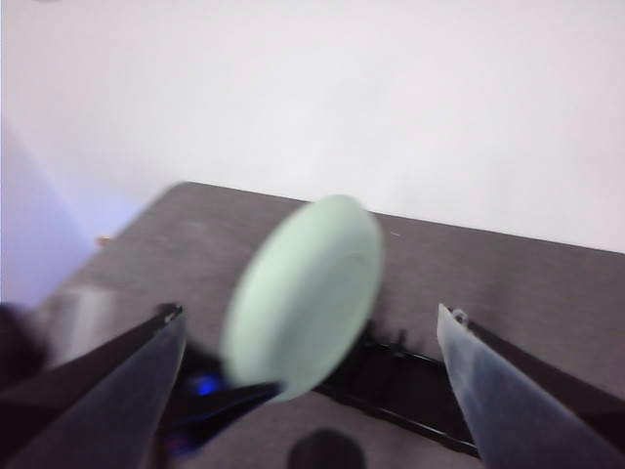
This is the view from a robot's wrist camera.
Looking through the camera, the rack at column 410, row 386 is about 26.0 in away.
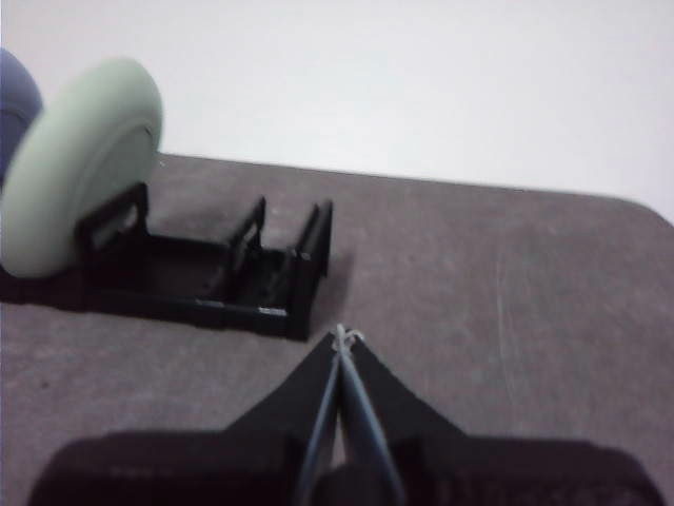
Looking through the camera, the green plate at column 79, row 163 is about 12.9 in away.
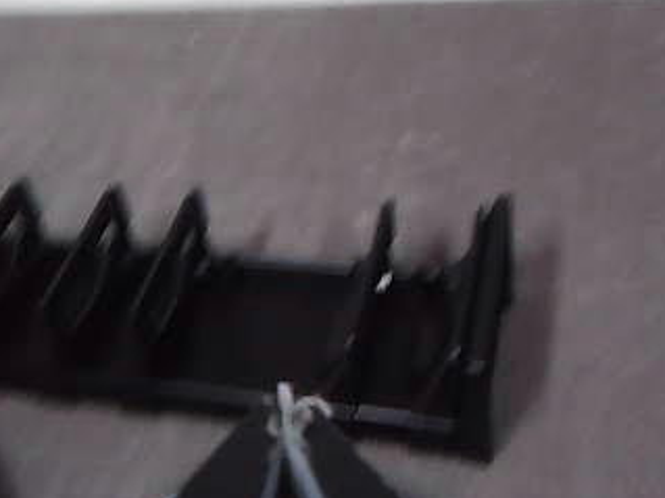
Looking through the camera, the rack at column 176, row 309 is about 21.7 in away.
